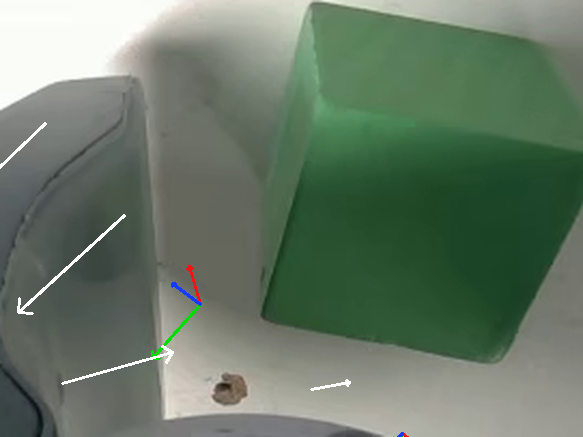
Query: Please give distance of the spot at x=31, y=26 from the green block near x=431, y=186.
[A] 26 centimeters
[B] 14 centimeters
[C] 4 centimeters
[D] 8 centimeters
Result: [D] 8 centimeters
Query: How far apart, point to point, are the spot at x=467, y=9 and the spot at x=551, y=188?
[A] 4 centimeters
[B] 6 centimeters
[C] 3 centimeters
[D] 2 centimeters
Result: [A] 4 centimeters
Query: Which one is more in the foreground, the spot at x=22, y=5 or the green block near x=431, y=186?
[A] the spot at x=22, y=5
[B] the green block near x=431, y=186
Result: [B] the green block near x=431, y=186
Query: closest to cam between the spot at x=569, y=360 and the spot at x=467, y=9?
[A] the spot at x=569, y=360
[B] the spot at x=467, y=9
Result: [B] the spot at x=467, y=9
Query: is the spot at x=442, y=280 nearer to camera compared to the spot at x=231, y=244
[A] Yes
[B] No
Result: [A] Yes
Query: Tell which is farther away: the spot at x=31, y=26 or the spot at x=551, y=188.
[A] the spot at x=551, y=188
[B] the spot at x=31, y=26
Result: [B] the spot at x=31, y=26
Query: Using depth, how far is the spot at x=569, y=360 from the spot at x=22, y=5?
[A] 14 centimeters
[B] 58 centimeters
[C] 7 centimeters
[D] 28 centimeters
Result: [A] 14 centimeters
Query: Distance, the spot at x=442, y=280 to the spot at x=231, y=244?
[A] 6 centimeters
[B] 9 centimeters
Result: [A] 6 centimeters
